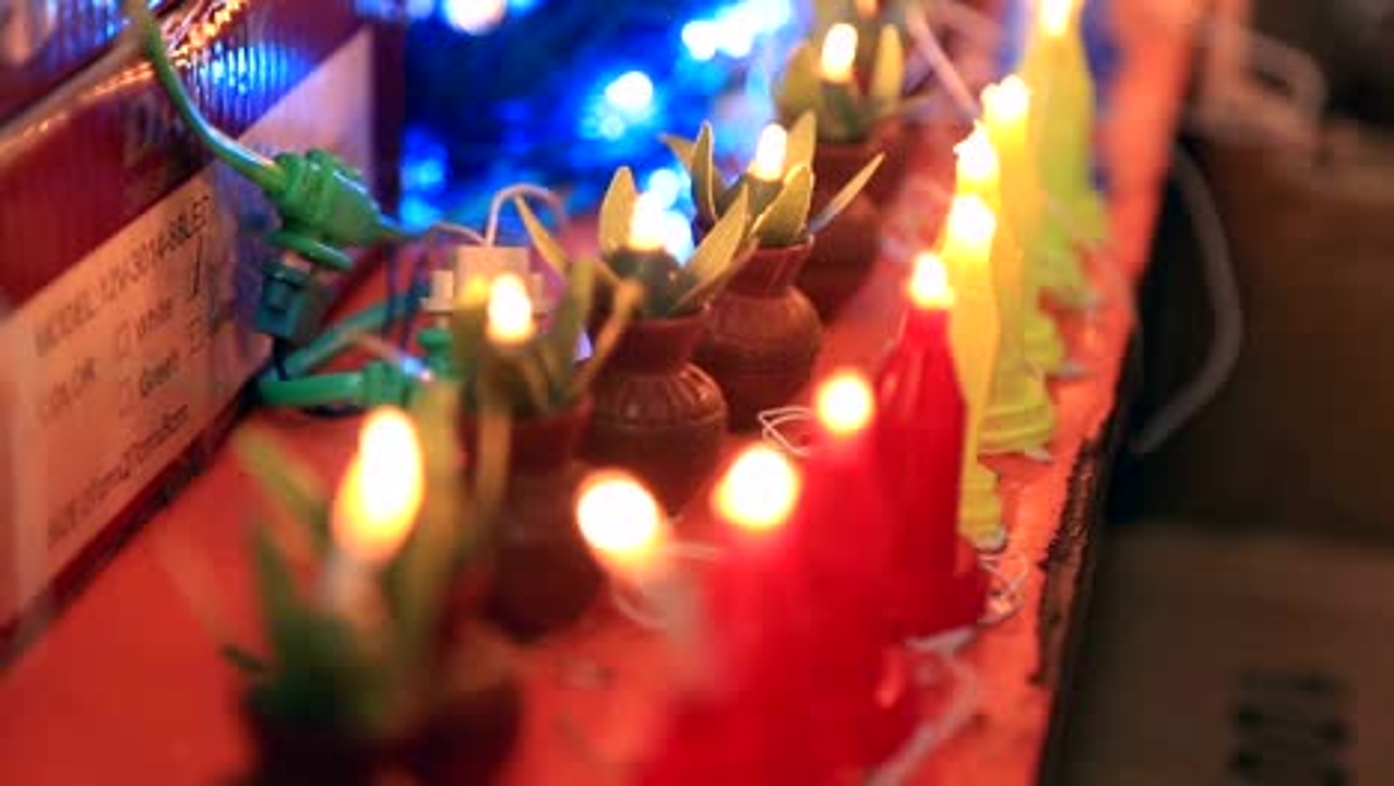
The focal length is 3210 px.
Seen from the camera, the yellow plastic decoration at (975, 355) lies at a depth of 77 centimeters.
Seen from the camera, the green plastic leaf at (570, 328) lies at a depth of 68 centimeters.
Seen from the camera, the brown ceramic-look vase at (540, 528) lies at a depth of 68 centimeters.
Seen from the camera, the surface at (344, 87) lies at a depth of 86 centimeters.
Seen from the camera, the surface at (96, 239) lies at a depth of 71 centimeters.
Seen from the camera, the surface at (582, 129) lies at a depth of 94 centimeters.
